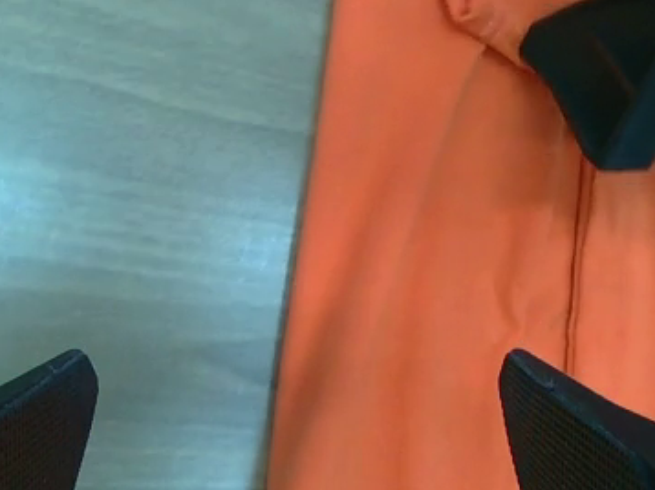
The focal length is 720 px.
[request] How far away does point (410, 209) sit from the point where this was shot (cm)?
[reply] About 26.3 cm.
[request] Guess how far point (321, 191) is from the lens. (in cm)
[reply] About 25.3 cm.
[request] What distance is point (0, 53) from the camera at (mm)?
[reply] About 217 mm.
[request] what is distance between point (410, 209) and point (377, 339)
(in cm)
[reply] About 4.9 cm.
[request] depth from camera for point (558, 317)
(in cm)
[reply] About 28.8 cm.
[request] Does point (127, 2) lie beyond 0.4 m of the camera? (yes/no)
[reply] No.
